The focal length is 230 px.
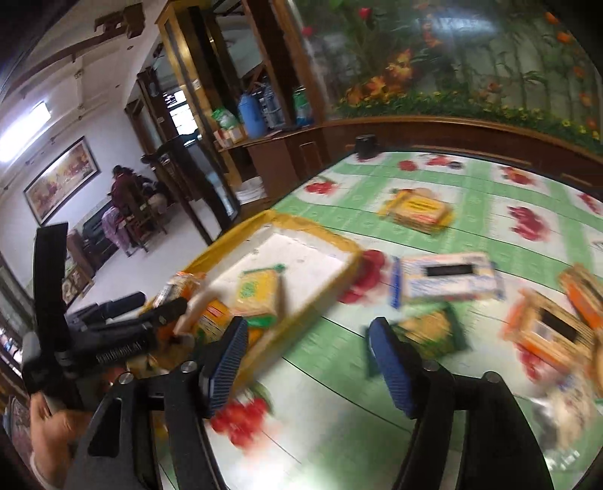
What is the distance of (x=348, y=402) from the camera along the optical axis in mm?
159

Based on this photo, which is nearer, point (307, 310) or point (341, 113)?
point (307, 310)

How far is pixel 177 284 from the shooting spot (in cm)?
24.8

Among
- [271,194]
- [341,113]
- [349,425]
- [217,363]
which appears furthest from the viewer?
[271,194]

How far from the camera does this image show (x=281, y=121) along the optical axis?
140.6 centimetres

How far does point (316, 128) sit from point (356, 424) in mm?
1460

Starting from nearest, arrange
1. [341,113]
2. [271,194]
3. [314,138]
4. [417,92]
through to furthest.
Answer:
[417,92] < [341,113] < [314,138] < [271,194]

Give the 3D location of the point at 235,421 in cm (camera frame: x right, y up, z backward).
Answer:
(-6.6, -14.7, -16.5)

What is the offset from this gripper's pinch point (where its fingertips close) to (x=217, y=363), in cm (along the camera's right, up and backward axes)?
(-3.4, -0.2, 5.4)

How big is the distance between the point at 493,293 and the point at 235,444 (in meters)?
0.273

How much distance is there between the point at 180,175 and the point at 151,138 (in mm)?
4004

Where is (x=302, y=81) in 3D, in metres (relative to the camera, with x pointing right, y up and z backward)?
(-0.034, 1.072, -1.096)

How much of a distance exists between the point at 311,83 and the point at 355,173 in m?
1.051

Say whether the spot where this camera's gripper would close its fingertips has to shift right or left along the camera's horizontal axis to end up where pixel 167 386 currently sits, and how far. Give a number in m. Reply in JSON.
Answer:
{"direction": "left", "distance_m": 0.048}

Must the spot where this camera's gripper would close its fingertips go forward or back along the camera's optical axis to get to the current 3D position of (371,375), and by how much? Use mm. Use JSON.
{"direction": "forward", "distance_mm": 41}

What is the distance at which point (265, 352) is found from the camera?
0.183m

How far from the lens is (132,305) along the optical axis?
0.197 m

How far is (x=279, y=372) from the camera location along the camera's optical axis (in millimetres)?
197

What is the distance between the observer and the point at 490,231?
23.9 centimetres

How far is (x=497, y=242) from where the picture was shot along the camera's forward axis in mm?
223

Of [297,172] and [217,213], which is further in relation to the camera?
[297,172]

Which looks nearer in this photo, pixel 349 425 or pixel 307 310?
pixel 349 425

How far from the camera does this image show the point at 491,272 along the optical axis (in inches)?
6.99

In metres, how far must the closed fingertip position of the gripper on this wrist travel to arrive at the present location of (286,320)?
0.068

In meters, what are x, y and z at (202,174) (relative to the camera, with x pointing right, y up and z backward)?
(-0.481, 0.390, -0.939)

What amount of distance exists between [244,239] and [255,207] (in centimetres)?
88.1

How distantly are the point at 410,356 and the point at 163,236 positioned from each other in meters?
3.309
